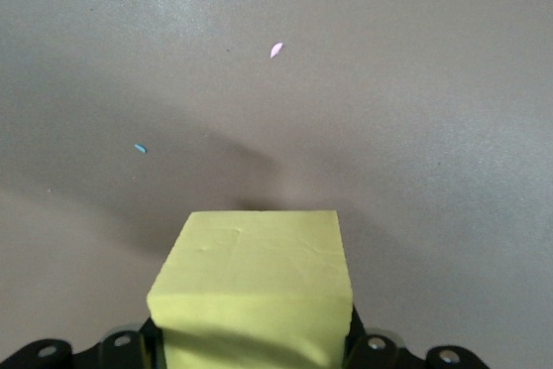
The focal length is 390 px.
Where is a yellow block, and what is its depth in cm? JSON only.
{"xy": [249, 299], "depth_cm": 11.3}
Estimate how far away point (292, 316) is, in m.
0.11
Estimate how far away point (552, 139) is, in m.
0.21
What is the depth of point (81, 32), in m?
0.20
